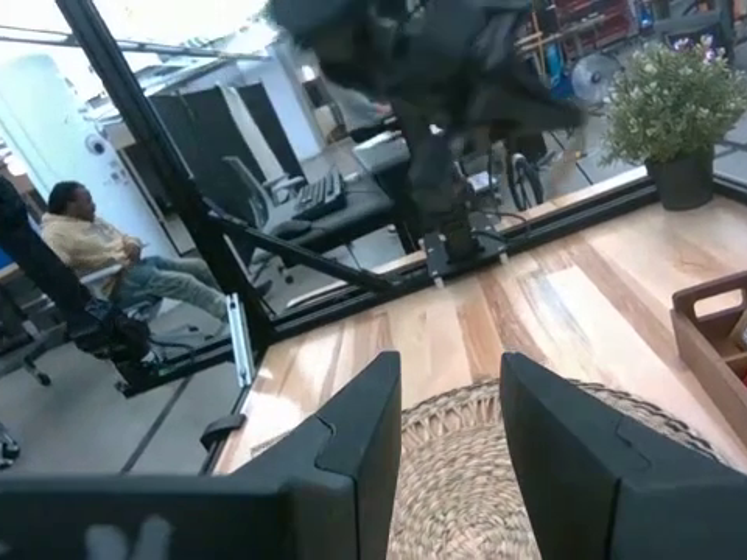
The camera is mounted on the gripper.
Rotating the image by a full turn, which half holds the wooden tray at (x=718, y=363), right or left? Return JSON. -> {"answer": "right"}
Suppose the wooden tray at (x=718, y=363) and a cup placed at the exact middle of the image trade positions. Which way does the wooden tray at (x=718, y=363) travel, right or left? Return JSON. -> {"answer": "left"}
